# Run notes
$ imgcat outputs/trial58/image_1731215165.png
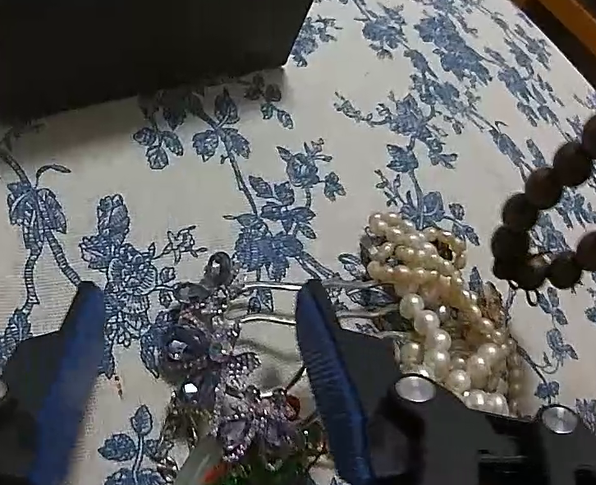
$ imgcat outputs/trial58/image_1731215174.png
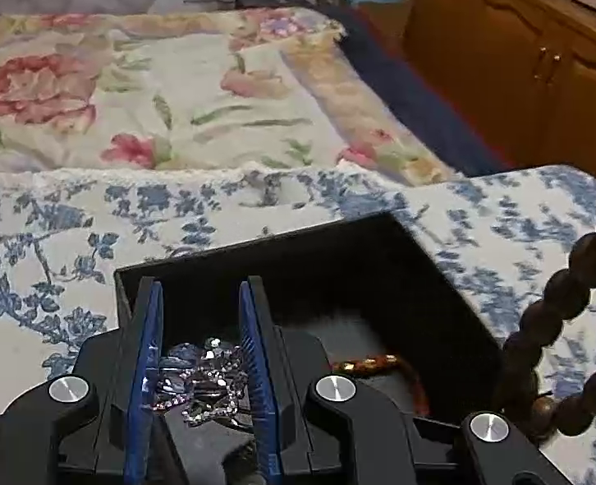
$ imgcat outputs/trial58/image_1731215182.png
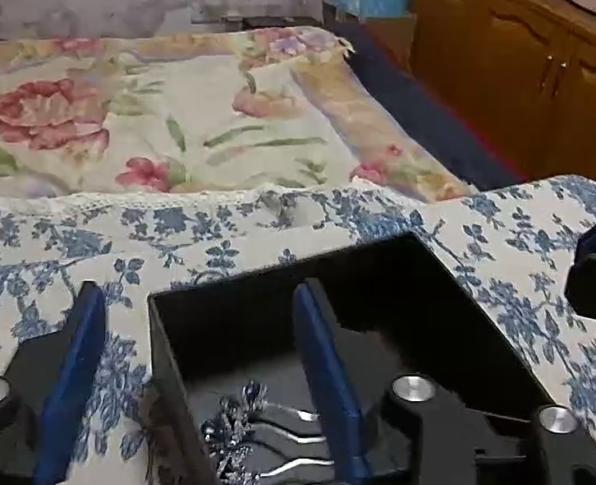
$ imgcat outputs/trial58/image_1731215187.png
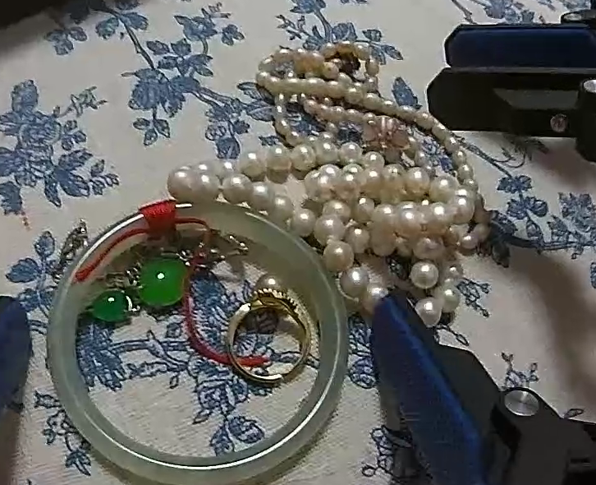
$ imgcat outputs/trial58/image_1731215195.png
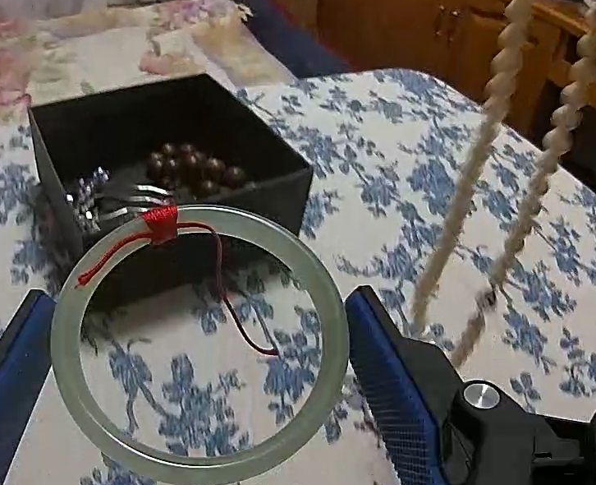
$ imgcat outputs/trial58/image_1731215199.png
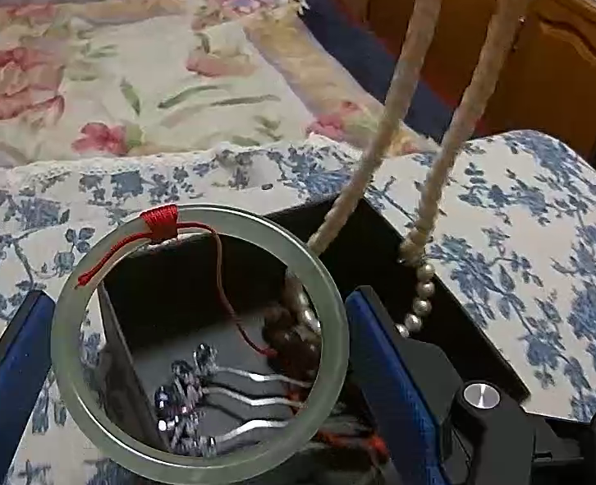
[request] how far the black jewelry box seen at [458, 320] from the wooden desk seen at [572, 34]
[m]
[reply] ~1.309 m
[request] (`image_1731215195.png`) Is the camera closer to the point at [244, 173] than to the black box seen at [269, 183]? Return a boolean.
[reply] false
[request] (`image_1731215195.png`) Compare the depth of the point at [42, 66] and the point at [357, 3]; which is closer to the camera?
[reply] the point at [42, 66]
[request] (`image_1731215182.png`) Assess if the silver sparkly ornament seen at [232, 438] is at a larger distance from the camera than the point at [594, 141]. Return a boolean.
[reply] false
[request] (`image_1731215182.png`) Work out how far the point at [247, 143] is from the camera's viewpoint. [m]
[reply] ~0.899 m
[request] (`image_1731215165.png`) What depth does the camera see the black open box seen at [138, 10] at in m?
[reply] ~0.141 m
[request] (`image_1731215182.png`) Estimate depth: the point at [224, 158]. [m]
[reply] ~0.854 m
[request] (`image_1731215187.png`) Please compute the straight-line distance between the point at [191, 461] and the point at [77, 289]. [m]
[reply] ~0.049 m
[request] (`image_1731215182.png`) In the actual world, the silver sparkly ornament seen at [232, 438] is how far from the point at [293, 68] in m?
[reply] ~1.076 m
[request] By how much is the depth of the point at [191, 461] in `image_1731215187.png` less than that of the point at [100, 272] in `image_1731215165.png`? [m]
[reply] 0.034 m
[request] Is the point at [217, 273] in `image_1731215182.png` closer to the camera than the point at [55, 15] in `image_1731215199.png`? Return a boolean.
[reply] true
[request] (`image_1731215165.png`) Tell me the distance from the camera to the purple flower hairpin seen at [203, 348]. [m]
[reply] ~0.126 m
